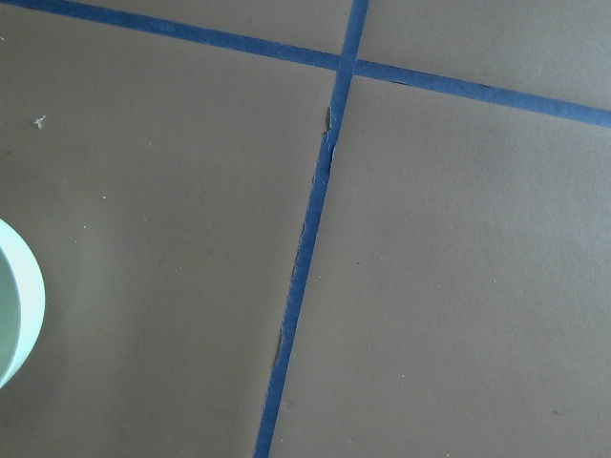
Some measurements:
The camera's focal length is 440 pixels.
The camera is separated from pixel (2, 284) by 0.293 m.
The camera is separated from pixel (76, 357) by 0.302 m.
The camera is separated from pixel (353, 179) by 0.288 m.
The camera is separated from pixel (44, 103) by 0.293 m.
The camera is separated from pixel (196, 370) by 0.299 m.
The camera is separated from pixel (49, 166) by 0.295 m.
